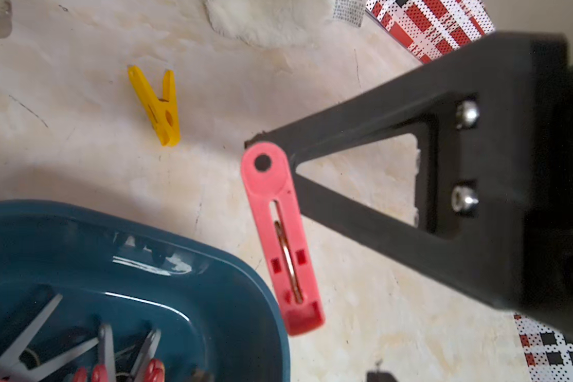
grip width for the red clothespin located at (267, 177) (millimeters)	12
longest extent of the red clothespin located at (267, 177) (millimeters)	52
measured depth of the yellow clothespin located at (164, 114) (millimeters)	238
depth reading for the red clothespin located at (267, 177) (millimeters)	89
